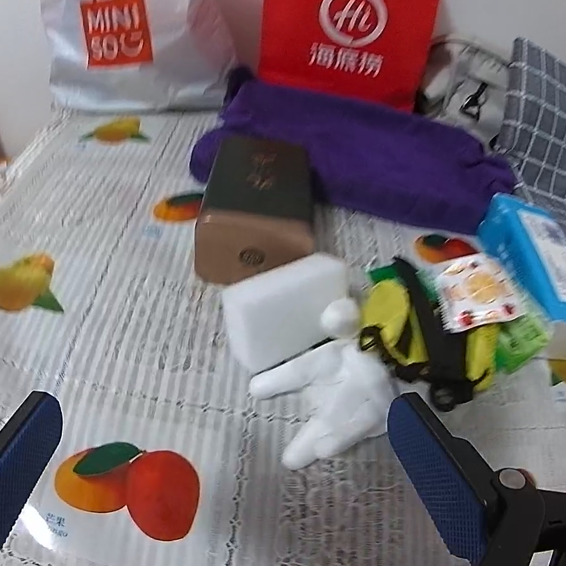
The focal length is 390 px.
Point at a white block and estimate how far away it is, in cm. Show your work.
Position in the image: (272, 311)
Endpoints: (226, 334), (348, 290)
Apparent size = √((348 - 226)² + (334 - 290)²) = 130 px
Actual size ≈ 8.1 cm
Distance from the camera = focal length · actual size / apparent size = 390 · 8.1 / 130 = 24.3 cm
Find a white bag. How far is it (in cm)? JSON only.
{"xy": [138, 38], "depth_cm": 36.7}
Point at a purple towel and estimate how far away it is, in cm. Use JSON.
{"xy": [403, 167], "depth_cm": 42.7}
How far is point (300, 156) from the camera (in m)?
0.308
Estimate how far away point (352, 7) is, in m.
0.378
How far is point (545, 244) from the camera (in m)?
0.273
